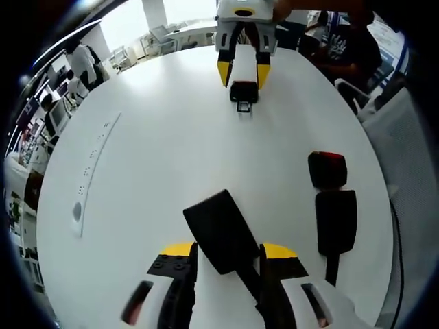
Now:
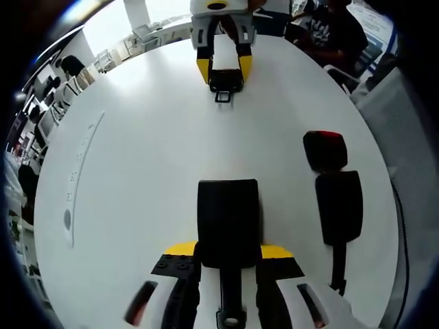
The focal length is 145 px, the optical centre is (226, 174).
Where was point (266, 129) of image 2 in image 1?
[275, 145]
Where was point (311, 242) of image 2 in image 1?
[306, 252]
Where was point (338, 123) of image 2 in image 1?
[343, 143]
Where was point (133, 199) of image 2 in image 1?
[146, 198]
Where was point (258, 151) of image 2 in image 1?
[266, 165]
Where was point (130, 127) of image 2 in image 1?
[147, 129]
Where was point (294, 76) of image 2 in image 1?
[306, 93]
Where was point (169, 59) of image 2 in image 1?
[186, 65]
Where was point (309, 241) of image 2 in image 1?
[304, 251]
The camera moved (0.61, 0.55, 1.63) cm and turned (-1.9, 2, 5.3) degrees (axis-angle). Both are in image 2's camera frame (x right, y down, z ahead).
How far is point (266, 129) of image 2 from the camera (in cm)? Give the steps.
Same point in image 1: (275, 145)
Lens distortion: small
With the camera's turn undone = (275, 145) rotated by (1.9, -2, -5.3) degrees = (267, 136)
Shift in y = 136 - 129 = 7 px, too small to triangulate
Depth by eye ≈ 17.4 cm
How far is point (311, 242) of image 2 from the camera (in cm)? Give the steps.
Same point in image 1: (306, 252)
Lens distortion: too large to triangulate
Depth by eye ≈ 12.1 cm
